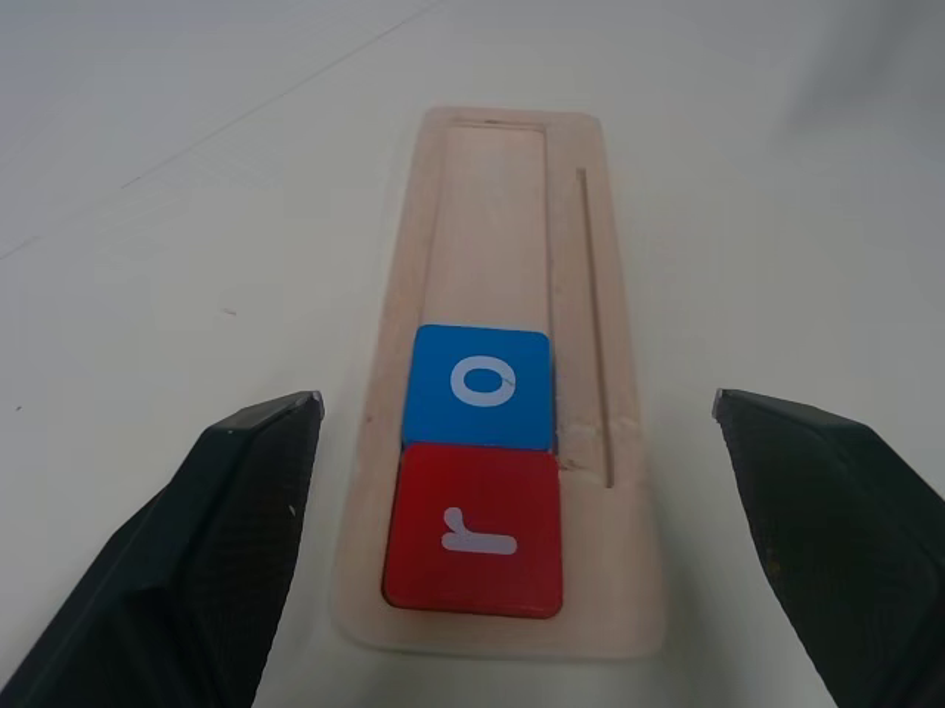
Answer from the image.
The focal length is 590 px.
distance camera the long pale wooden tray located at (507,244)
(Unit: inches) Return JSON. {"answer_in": 6.9}
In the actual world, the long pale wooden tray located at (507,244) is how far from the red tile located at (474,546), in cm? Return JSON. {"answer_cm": 9.7}
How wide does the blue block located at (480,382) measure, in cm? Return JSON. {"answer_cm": 3.1}
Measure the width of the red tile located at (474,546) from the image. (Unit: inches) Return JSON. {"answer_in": 1.3}
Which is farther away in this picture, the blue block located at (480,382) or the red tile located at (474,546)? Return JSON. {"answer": "blue block"}
